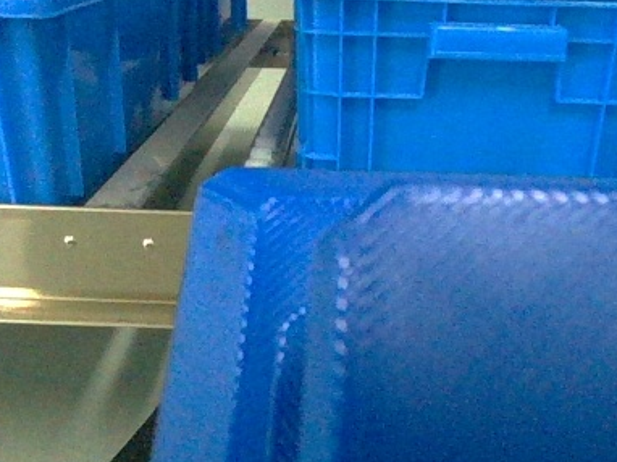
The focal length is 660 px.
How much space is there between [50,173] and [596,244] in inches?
18.34

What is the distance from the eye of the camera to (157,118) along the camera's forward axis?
726mm

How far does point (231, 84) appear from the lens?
87.5 cm

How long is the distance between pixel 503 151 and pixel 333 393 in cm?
49.5

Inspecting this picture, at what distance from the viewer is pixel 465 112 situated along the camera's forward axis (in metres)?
0.519

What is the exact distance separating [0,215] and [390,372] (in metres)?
0.471

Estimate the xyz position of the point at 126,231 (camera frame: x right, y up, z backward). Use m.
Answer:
(-0.131, 0.000, -0.484)

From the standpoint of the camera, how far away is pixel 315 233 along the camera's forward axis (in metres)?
0.099

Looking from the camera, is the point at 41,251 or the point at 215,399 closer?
the point at 215,399

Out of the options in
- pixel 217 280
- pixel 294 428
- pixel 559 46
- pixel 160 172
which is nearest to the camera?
pixel 294 428

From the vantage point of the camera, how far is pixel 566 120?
20.33 inches

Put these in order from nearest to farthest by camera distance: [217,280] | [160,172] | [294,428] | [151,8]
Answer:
[294,428]
[217,280]
[160,172]
[151,8]

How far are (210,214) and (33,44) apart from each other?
384mm

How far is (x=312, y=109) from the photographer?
0.528m

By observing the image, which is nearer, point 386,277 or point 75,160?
point 386,277

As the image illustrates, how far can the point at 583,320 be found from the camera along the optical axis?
0.077 meters

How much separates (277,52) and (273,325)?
1.135m

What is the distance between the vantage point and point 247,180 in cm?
13.0

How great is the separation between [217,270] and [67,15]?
0.421 m

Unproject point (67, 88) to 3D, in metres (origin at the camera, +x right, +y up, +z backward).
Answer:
(-0.175, 0.105, -0.480)

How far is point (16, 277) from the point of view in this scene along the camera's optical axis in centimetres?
50.9

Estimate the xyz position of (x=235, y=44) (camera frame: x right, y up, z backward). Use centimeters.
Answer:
(-12.8, 33.1, -114.2)

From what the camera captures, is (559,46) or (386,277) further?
(559,46)
